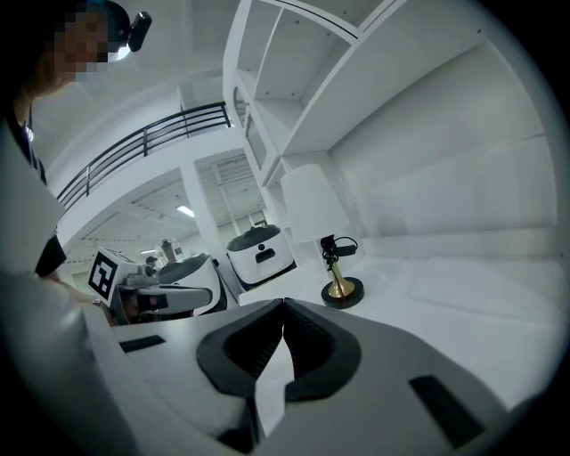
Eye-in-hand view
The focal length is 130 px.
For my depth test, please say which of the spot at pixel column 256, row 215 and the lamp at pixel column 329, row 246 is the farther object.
The spot at pixel column 256, row 215 is deeper.

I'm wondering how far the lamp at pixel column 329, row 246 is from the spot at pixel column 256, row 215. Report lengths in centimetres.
roughly 343.7 cm

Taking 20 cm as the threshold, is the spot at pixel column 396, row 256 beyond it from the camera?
Yes.

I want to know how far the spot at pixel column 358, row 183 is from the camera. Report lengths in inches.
19.4 in, roughly.

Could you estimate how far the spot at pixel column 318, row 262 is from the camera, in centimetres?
Roughly 70.0 cm from the viewpoint.

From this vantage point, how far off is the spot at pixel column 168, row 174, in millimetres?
Around 1614 mm.

